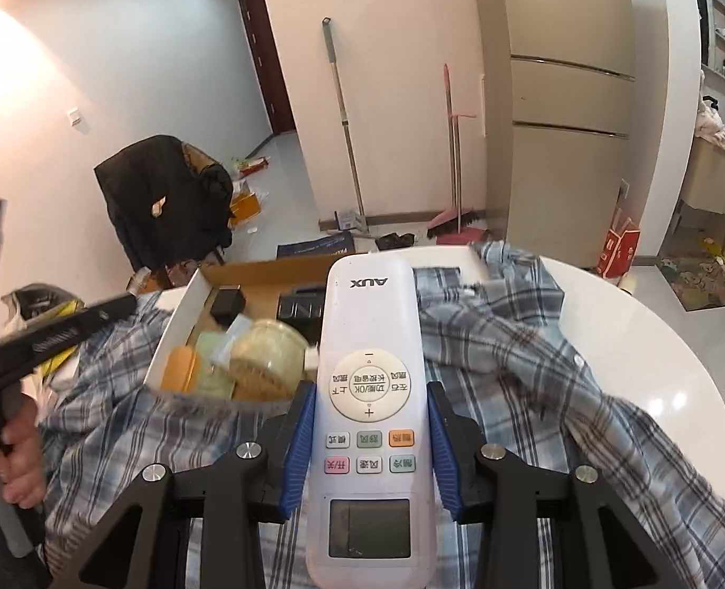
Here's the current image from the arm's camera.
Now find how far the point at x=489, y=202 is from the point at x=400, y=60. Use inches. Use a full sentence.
Going straight from the point at x=400, y=60 to the point at x=489, y=202 covers 32.7 inches.
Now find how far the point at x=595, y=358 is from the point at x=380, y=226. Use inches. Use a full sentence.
Going straight from the point at x=380, y=226 to the point at x=595, y=358 covers 63.1 inches.
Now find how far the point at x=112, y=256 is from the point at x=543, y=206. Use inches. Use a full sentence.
Going straight from the point at x=543, y=206 to the point at x=112, y=256 covers 92.1 inches.
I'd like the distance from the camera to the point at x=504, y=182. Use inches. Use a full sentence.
The depth of the point at x=504, y=182 is 47.0 inches.
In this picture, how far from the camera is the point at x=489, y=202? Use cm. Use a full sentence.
The distance between the lens and the point at x=489, y=202 is 151.6 centimeters.
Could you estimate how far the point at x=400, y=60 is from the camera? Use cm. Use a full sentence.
From where the picture was taken, the point at x=400, y=60 is about 119.1 centimeters away.
